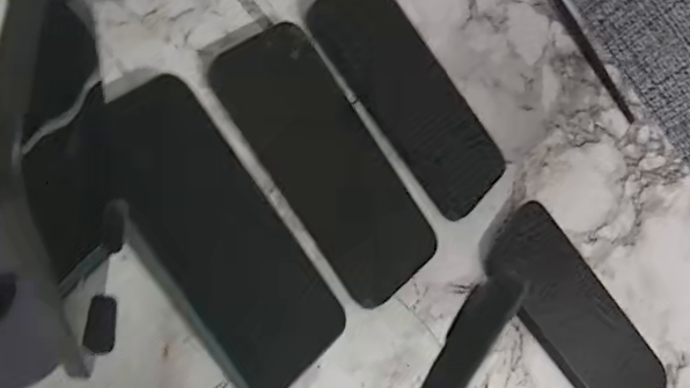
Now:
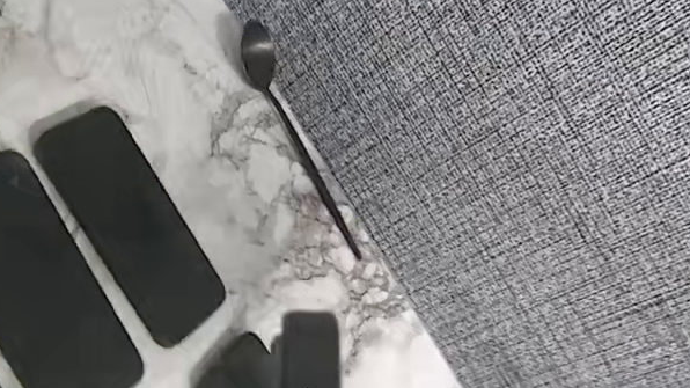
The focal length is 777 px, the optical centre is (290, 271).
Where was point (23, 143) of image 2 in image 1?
[295, 15]
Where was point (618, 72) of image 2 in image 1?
out of view
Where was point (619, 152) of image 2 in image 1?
out of view
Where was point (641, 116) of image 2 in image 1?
out of view
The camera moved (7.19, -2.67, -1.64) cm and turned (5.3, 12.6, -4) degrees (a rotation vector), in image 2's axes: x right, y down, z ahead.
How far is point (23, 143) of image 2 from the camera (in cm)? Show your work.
Match in image 1: (295, 15)
Lens distortion: small, but non-square pixels can throw off triangulation
Depth by eye: about 46.4 cm
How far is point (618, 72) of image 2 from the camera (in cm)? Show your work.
Match in image 1: out of view, so can't triangulate
Depth by eye: about 60.9 cm
